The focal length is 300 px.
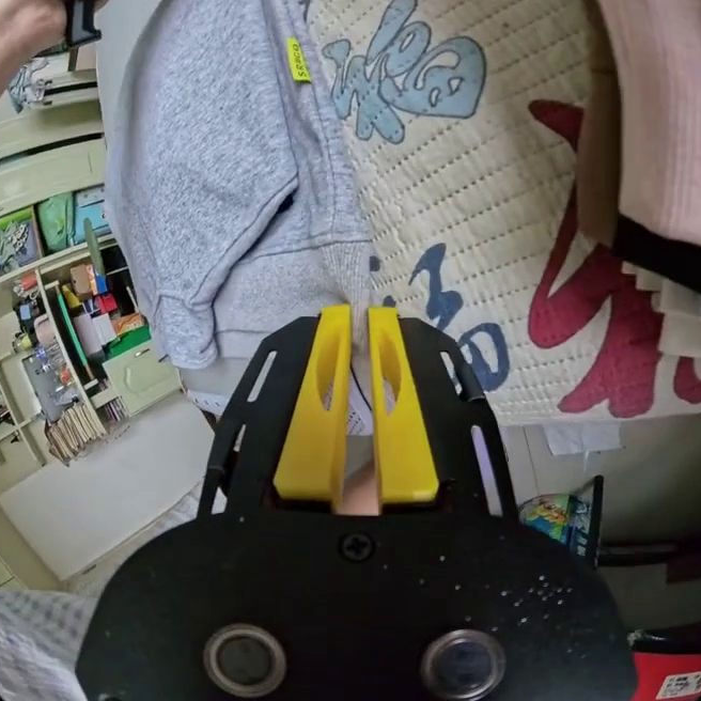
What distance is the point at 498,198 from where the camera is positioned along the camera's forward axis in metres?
0.11

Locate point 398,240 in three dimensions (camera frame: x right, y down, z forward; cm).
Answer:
(2.4, -5.6, 14.6)

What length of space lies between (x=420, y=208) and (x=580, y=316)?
9.2 cm

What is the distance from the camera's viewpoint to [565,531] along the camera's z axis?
59.9 centimetres

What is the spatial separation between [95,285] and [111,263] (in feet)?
0.69

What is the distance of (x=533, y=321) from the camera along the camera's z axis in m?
0.13

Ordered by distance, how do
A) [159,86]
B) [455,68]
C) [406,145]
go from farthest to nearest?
[159,86] → [406,145] → [455,68]

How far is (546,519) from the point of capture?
2.174 feet

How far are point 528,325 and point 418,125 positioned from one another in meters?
0.11

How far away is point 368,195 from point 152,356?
86.01 inches

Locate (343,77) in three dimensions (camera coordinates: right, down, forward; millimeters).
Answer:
(-5, -137, 112)

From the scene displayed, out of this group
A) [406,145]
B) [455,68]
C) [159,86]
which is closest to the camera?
[455,68]

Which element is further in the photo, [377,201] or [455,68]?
[377,201]

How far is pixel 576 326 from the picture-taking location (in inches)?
4.53

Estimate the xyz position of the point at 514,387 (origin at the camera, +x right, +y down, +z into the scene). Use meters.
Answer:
(0.090, 0.022, 0.150)

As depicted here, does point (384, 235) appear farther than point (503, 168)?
Yes

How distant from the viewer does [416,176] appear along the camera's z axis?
123 mm

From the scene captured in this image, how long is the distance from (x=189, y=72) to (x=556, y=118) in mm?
275

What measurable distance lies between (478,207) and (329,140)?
86 millimetres

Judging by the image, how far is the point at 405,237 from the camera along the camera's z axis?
0.468 ft

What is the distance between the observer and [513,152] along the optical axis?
9.4cm

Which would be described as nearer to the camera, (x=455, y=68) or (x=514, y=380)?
(x=455, y=68)

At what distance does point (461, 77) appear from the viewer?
8.6cm
